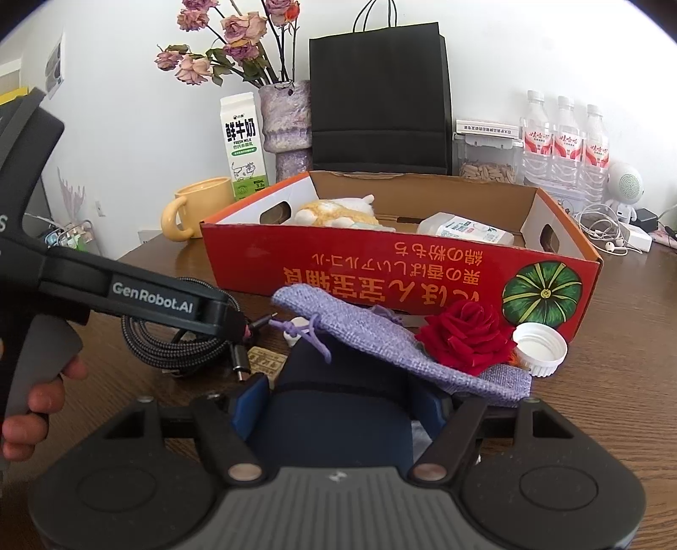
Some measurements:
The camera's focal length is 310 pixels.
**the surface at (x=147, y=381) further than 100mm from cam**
yes

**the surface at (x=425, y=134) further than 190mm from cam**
yes

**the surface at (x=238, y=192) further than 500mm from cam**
yes

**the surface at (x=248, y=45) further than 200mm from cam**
yes

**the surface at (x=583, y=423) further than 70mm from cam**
yes

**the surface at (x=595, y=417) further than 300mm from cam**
no

